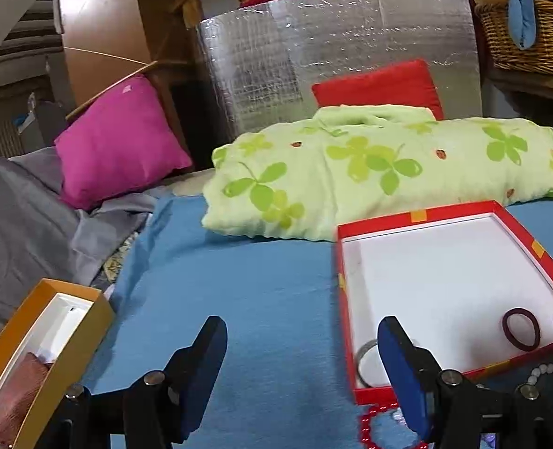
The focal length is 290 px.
dist the pink cushion at <117, 142> to the green clover-print pillow at <393, 169>? (in cm) Roughly is fine.
As the crow flies, the pink cushion at <117, 142> to the green clover-print pillow at <393, 169> is 68cm.
How far is the spot at <114, 271> to the spot at <449, 79>? (in cm) Roughly is fine.
The spot at <449, 79> lies at a distance from the spot at <114, 271> of about 115cm.
What's the camera's distance to the spot at <498, 293>? (in cm) Roughly is fine.
The distance between the camera and the spot at <498, 293> comes out to 25cm.
